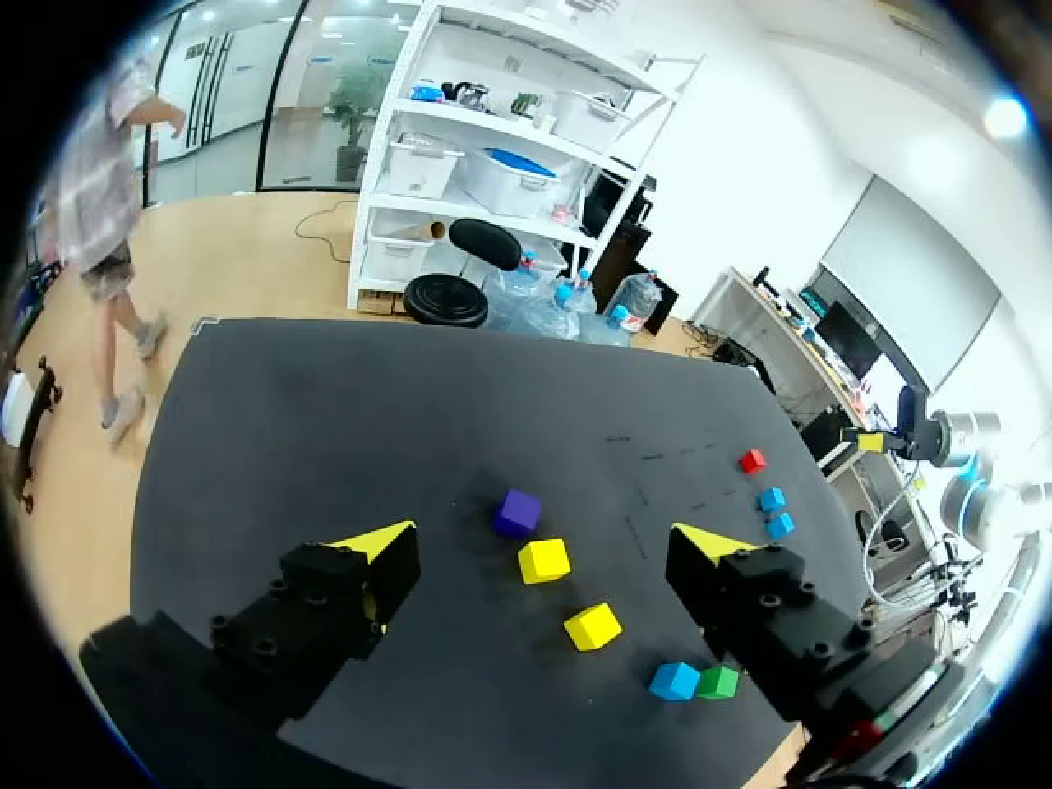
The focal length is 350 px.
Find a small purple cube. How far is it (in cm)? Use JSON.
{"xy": [516, 518], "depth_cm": 26.8}
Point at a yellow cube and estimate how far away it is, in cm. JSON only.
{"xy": [543, 559], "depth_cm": 25.2}
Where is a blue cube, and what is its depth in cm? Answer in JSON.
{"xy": [674, 682], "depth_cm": 20.7}
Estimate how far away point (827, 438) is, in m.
1.823
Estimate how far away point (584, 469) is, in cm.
37.1
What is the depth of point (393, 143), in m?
0.915
